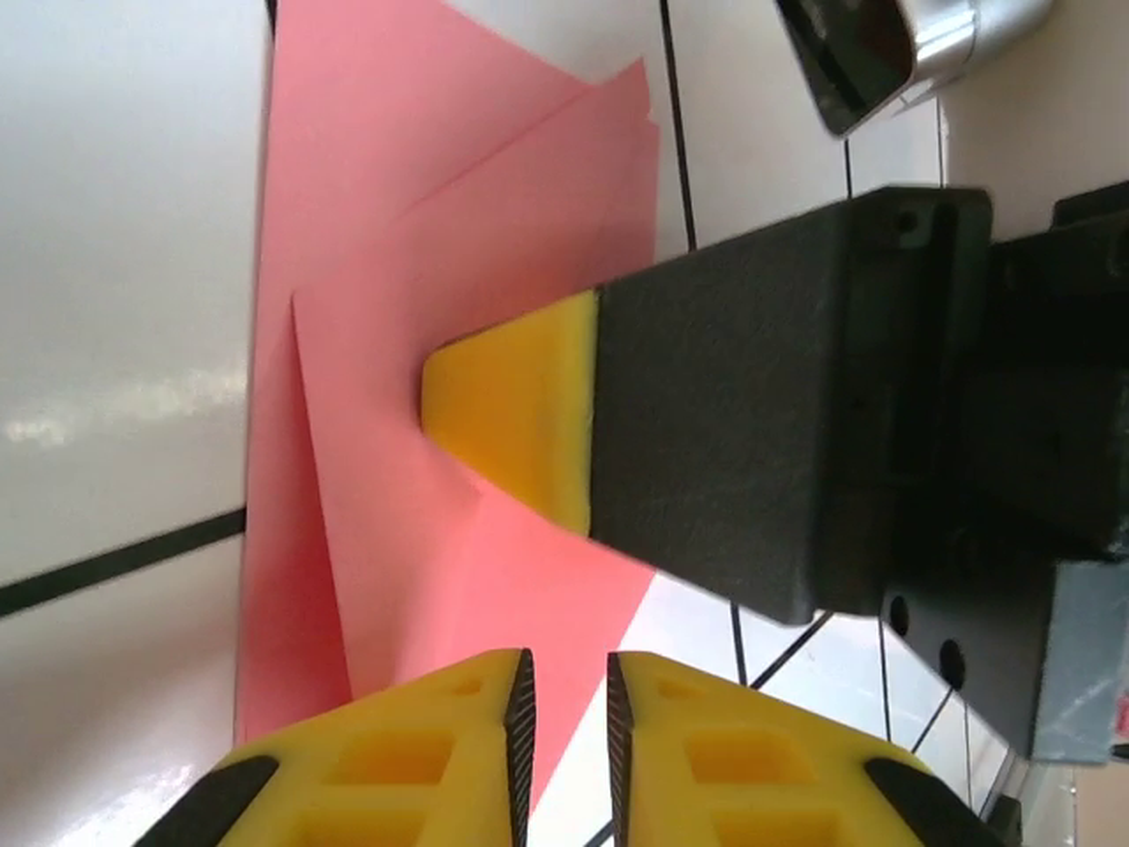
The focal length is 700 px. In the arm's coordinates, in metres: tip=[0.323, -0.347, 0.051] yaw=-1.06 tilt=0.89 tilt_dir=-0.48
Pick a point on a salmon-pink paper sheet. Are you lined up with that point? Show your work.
Salmon-pink paper sheet: pixel (456, 186)
Where the gripper would land if it went straight down: (400, 619)
Gap right in the image ~ 0.011 m
Gap up in the image ~ 0.079 m
Image right, in the arm's axes = (cos(yaw), sin(yaw)) = (cos(-1.06), sin(-1.06)) = (0.489, -0.872)
Image up, in the arm's axes = (-sin(yaw), cos(yaw)) = (0.872, 0.489)
Move = gap right * image right + gap up * image up = 0.011 * (0.489, -0.872) + 0.079 * (0.872, 0.489) = (0.074, 0.029) m
Goal = tip + move = (0.323, -0.347) + (0.074, 0.029) = (0.397, -0.318) m
Length of the move = sqrt(0.074**2 + 0.029**2) = 0.079 m
Lined up (within 0.02 m)? 0.079 >= 0.02, so no
